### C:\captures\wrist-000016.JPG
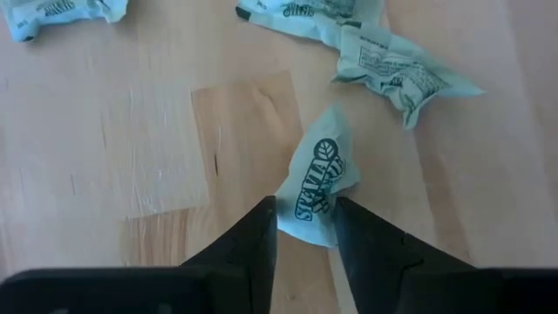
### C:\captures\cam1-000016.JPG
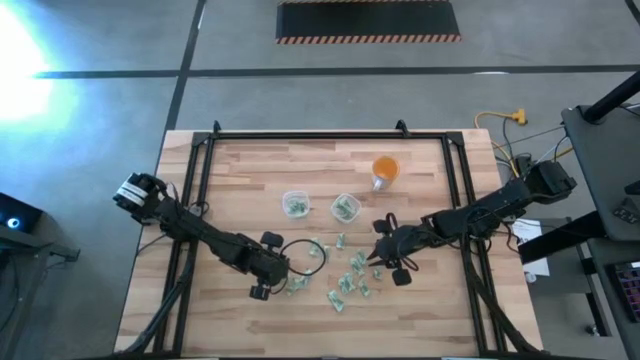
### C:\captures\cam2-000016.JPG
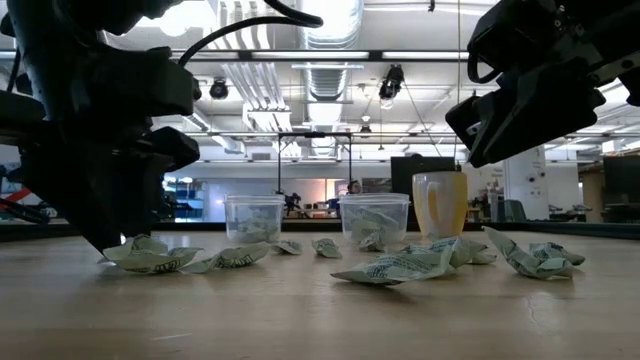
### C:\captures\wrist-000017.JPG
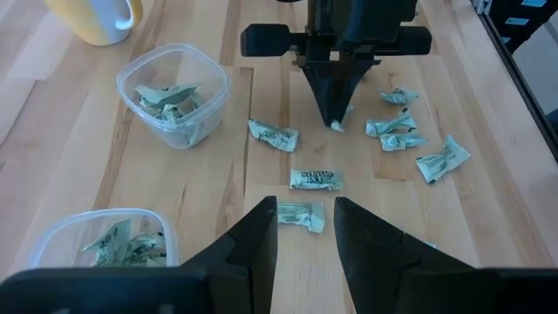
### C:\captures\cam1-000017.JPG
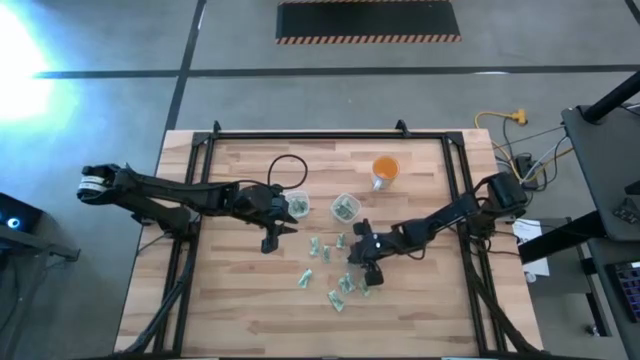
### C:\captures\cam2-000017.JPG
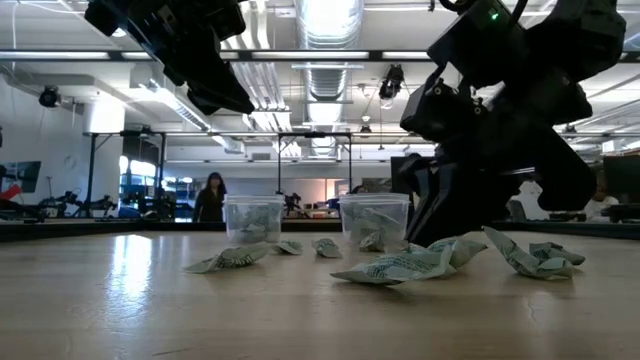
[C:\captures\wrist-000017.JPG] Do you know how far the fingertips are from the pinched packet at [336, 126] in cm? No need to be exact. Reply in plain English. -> The pinched packet at [336, 126] lies roughly 21 cm from the fingertips.
